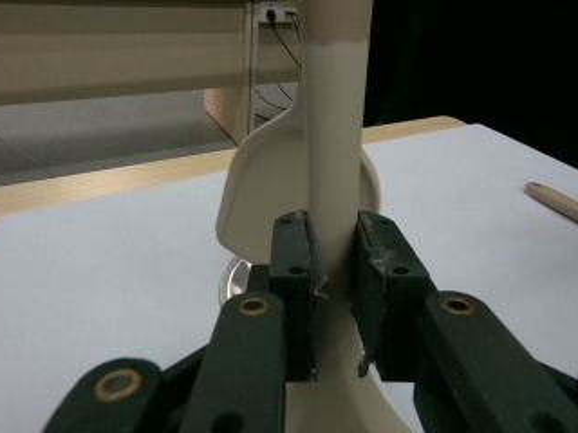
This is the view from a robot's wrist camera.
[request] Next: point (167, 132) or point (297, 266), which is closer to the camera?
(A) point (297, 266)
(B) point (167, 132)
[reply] (A)
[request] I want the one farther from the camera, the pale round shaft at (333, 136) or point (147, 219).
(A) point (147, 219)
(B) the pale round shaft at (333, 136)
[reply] (A)
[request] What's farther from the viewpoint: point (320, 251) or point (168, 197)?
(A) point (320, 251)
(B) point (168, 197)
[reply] (B)
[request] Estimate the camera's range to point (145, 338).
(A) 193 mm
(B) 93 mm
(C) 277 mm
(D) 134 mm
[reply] (C)
